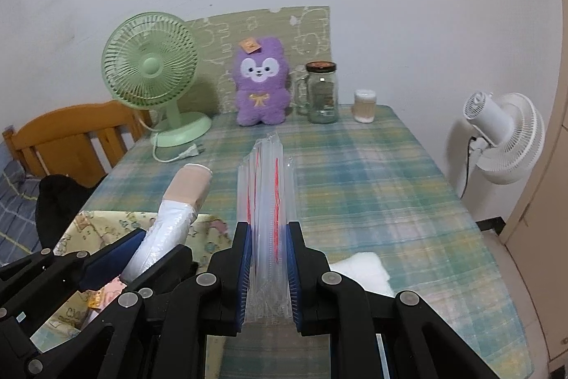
From this photo, how wide is the purple plush?
Answer: About 12.5cm.
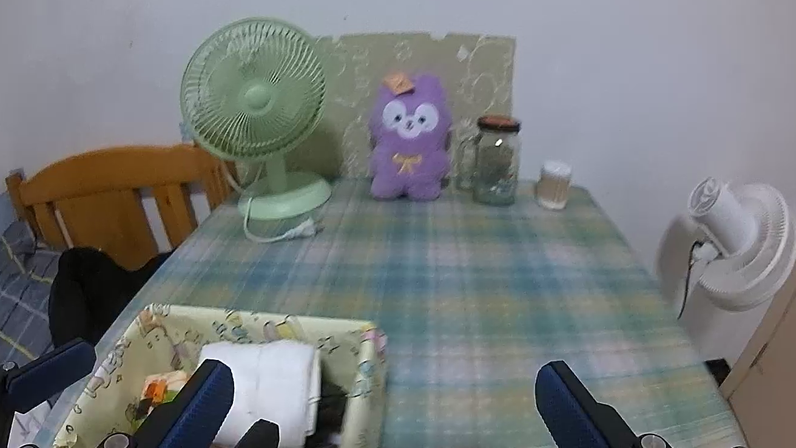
From this photo, how wide is the purple plush toy?
Answer: About 12.8cm.
